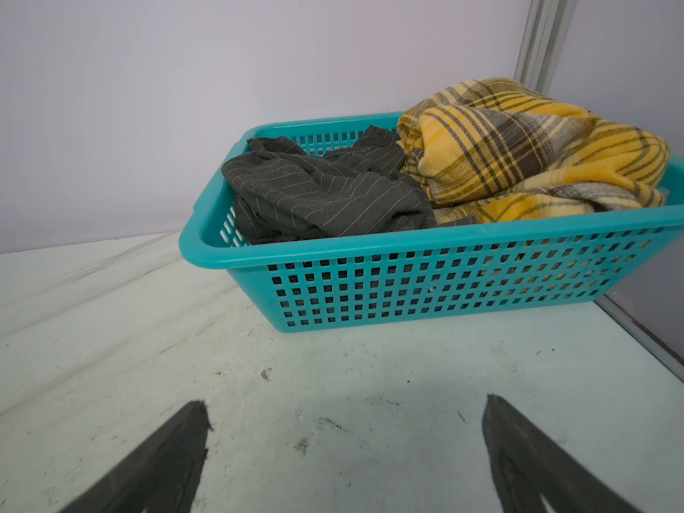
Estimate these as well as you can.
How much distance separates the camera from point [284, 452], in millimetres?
~178 millimetres.

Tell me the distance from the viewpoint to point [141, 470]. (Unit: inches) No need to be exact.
~3 inches.

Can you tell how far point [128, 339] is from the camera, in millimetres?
~250 millimetres.

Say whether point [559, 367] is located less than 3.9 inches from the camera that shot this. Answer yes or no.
No.

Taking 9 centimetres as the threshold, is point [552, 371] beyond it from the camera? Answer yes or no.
Yes.

